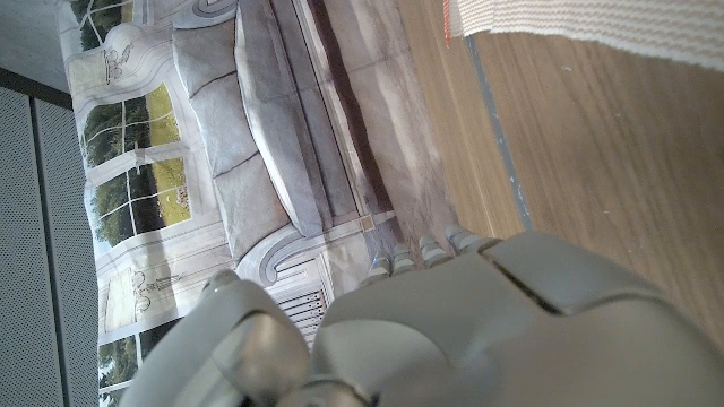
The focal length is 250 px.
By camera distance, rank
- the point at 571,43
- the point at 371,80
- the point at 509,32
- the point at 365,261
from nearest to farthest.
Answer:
the point at 571,43 < the point at 509,32 < the point at 365,261 < the point at 371,80

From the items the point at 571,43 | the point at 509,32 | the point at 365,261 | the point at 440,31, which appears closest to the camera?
the point at 571,43

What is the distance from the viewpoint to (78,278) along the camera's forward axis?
110.3 cm

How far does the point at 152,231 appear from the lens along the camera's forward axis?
0.577m

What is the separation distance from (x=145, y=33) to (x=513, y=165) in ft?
2.955

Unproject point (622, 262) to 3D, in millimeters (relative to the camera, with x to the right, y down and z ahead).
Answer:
(156, 29, 148)

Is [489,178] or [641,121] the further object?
[489,178]

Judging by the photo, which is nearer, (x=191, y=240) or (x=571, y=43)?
(x=571, y=43)

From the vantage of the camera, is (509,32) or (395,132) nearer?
(509,32)

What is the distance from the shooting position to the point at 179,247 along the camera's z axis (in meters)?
0.579

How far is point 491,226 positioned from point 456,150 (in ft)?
0.420

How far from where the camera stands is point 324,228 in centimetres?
50.6

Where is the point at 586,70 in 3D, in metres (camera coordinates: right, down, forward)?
(0.127, -0.071, 0.139)

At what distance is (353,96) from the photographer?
0.553 m

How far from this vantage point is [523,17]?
173 mm

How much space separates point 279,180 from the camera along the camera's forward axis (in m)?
0.539

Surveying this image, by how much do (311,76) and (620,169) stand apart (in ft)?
1.836

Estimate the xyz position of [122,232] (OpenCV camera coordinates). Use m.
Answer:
(-0.535, 0.047, 0.576)

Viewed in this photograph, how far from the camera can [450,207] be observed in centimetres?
51.3

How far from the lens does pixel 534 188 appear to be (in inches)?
8.63

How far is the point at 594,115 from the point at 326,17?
60.2cm

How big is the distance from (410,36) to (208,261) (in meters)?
0.629

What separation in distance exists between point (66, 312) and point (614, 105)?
67.09 inches
